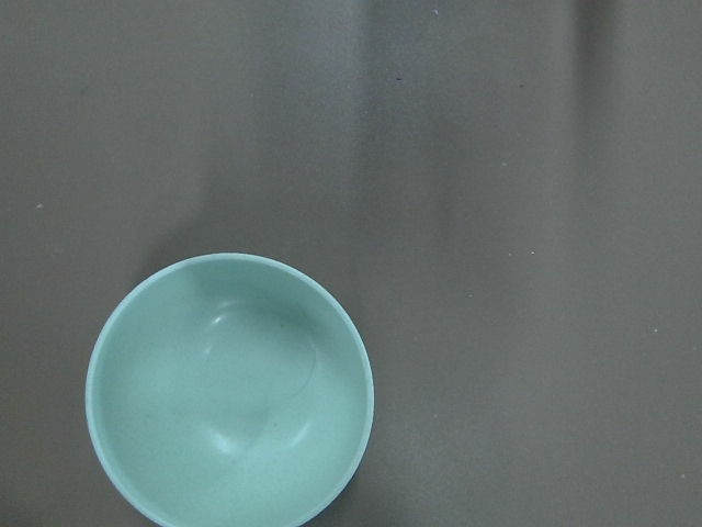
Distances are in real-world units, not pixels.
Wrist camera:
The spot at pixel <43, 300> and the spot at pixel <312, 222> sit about 16.2cm from each other.
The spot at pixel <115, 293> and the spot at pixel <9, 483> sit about 12.6cm from each other.
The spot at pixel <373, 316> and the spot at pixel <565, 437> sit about 12.9cm from each other.
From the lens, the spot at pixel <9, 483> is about 29.2cm away.
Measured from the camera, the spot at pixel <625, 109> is 29.0cm away.
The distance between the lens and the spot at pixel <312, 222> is 29.3cm.
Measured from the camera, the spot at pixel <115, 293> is 29.4cm away.
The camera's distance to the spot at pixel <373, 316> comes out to 29.2cm.
